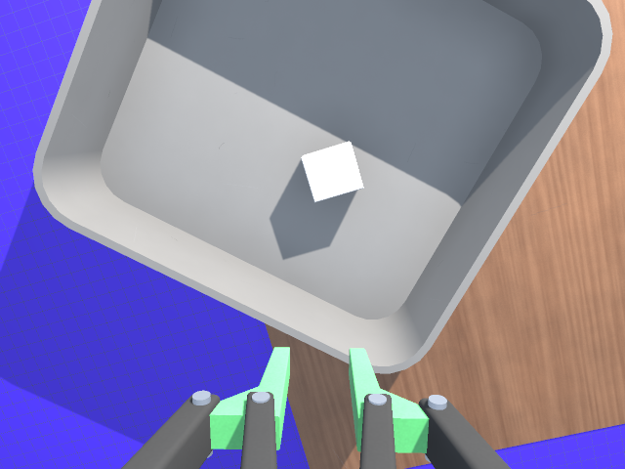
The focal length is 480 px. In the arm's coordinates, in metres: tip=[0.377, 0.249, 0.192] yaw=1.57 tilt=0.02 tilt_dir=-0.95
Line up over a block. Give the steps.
Block: pixel (332, 171)
Spot straight below the gripper: (324, 224)
Offset right in the image ~ 0.005 m
Offset up in the image ~ 0.044 m
Image right, in the arm's axes = (cos(yaw), sin(yaw)) = (cos(1.57), sin(1.57)) = (0.001, 1.000)
Image up, in the arm's axes = (-sin(yaw), cos(yaw)) = (-1.000, 0.001)
Move = offset right * image right + offset up * image up = 0.005 * (0.001, 1.000) + 0.044 * (-1.000, 0.001) = (-0.044, 0.005) m
Goal = tip + move = (0.377, 0.249) + (-0.044, 0.005) = (0.333, 0.254) m
Distance to move = sqrt((-0.044)**2 + 0.005**2) = 0.044 m
Lined up to begin with (within 0.02 m)? 0.044 >= 0.02, so no
